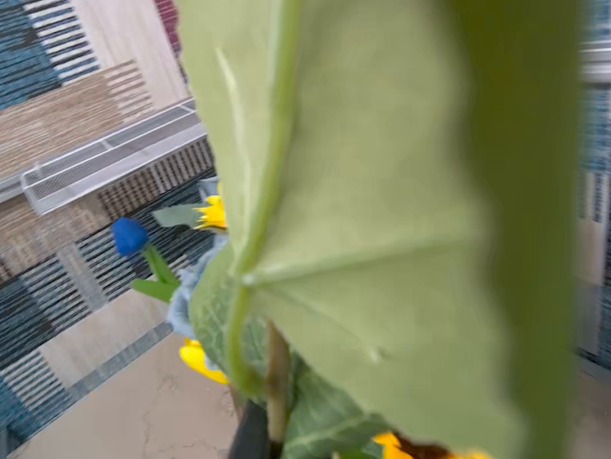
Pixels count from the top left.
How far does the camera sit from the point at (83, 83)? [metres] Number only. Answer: 0.658
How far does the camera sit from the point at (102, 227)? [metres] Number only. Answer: 0.753
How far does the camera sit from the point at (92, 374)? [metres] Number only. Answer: 0.824
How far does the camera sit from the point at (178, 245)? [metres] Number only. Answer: 0.866
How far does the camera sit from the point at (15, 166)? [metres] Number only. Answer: 0.631
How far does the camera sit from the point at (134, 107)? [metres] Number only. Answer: 0.725
